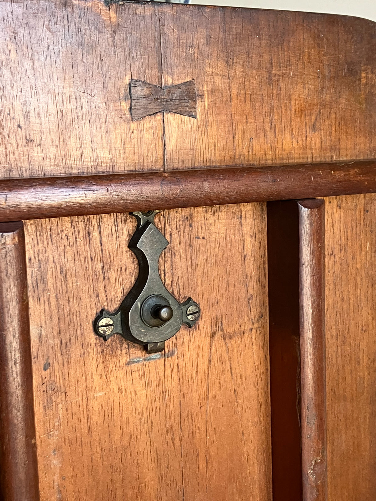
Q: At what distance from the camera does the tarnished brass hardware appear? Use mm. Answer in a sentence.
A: The tarnished brass hardware lies at roughly 383 mm from the camera.
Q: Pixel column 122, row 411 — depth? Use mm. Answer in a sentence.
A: Pixel column 122, row 411 appears at a camera distance of 387 mm.
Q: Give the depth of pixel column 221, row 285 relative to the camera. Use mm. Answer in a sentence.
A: Looking through the camera, pixel column 221, row 285 is about 405 mm away.
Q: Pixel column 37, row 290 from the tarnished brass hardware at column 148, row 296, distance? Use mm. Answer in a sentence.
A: From pixel column 37, row 290 to the tarnished brass hardware at column 148, row 296 it is 56 mm.
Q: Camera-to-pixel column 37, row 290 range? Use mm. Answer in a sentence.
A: Pixel column 37, row 290 lies at roughly 366 mm from the camera.
